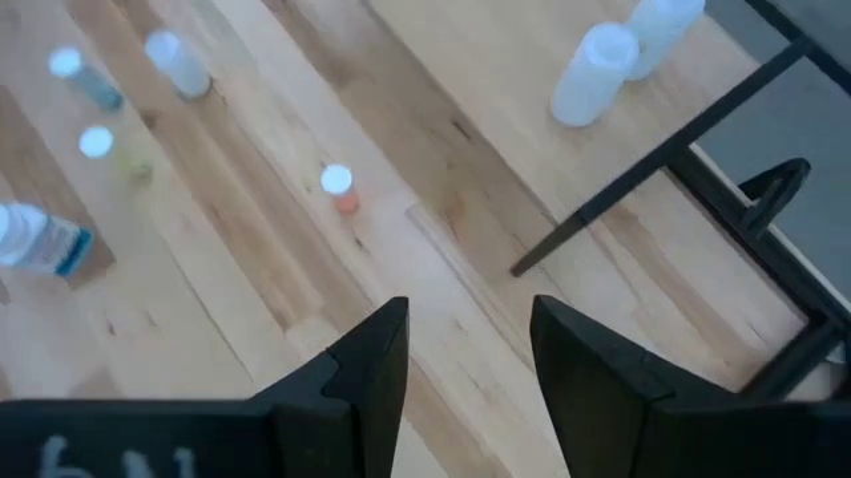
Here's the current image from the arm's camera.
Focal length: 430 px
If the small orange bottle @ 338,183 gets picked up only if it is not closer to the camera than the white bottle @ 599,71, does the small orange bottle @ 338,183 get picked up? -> yes
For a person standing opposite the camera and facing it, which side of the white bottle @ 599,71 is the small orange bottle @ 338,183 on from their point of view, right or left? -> right
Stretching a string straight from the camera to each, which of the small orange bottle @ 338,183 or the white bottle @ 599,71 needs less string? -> the white bottle
